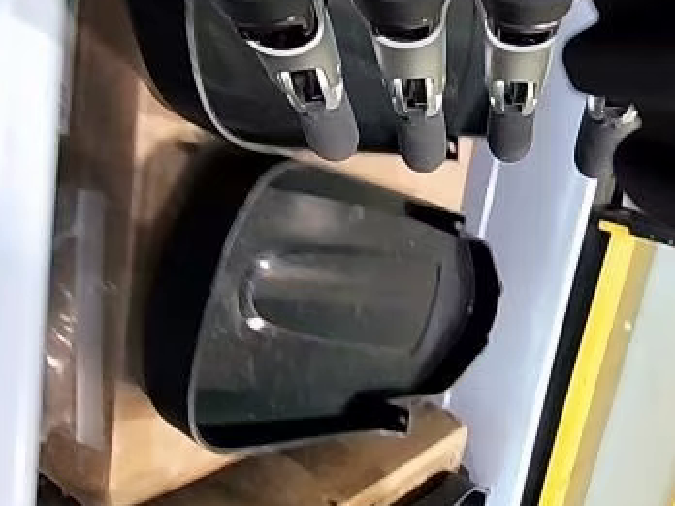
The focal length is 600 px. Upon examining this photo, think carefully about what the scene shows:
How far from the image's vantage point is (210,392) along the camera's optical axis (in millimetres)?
360

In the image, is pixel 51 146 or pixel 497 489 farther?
pixel 497 489

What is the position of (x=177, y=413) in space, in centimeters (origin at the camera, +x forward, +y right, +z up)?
(34.0, -8.2, -8.6)

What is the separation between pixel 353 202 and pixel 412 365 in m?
0.15

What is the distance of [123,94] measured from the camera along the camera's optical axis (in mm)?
307

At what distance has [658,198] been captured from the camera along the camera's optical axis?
5.9 centimetres

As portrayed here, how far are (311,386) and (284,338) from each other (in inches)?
1.81

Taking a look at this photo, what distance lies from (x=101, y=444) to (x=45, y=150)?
0.780 feet

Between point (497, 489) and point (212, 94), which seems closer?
point (212, 94)

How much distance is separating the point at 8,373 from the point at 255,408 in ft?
0.71

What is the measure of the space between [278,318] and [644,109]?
33.2 cm

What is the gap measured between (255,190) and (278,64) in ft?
0.62

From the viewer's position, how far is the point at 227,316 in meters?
0.35

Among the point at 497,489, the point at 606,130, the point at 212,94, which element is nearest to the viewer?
the point at 606,130

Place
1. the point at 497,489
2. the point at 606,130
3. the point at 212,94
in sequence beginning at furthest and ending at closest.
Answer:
the point at 497,489 → the point at 212,94 → the point at 606,130

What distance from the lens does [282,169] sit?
33.7 cm

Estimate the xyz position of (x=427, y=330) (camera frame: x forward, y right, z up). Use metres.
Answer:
(0.476, 0.071, -0.062)

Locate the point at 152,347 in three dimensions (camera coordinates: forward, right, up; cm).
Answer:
(34.1, -9.4, -5.1)

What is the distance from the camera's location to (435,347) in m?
0.49

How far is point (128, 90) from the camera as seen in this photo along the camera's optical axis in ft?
1.00

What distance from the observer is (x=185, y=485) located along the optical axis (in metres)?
0.40

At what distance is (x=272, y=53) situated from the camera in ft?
0.46
